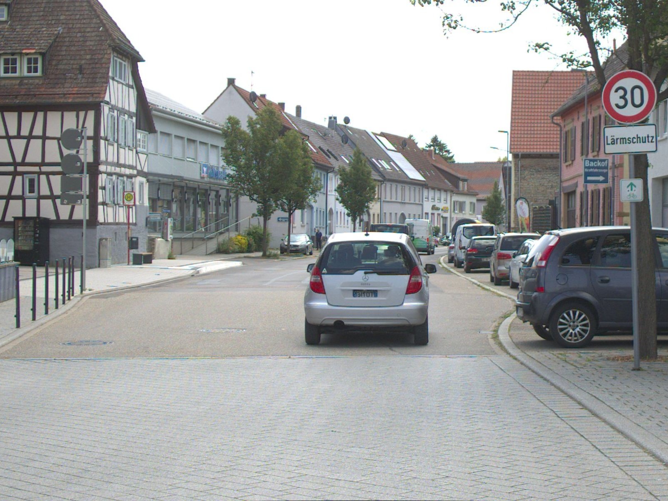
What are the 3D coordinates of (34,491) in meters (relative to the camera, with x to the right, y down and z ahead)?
(-1.80, 1.43, 8.61)

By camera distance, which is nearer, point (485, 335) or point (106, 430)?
point (106, 430)

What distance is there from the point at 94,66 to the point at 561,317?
41.1 m

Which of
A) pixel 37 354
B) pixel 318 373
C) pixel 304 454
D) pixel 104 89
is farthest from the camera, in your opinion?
pixel 104 89

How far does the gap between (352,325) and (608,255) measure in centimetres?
362

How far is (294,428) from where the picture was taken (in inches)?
461

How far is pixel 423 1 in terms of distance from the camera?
17.1m

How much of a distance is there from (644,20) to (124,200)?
147ft

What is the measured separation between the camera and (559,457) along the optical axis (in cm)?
1002

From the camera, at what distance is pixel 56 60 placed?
57.7m

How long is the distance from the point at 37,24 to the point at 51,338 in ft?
132

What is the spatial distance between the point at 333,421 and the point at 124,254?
45.8 meters

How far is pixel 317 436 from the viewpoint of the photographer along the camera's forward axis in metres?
11.1

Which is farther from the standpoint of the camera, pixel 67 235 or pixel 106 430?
pixel 67 235

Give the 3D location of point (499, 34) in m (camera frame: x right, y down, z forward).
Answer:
(2.02, -2.61, 17.38)

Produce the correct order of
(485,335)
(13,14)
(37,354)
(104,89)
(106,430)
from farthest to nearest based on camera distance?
(13,14)
(104,89)
(485,335)
(37,354)
(106,430)

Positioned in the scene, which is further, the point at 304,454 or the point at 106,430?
the point at 106,430

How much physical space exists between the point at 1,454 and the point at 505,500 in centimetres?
373

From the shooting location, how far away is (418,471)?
9311 mm

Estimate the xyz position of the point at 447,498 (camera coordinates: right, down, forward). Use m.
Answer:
(0.67, 1.45, 8.42)

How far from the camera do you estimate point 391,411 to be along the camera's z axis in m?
12.6

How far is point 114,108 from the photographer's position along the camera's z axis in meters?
56.5

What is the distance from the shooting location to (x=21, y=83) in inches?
2280
